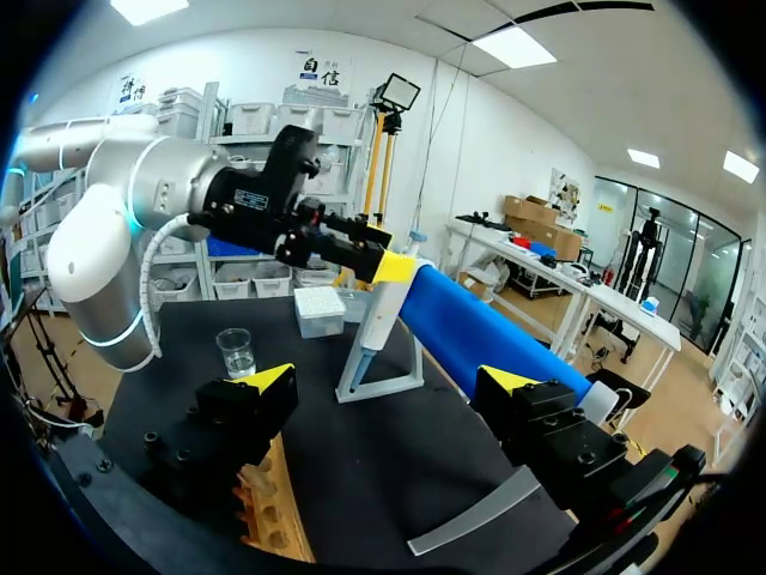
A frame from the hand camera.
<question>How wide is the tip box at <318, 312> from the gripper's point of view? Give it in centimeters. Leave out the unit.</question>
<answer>11.4</answer>
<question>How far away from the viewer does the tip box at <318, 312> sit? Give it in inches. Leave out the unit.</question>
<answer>21.3</answer>
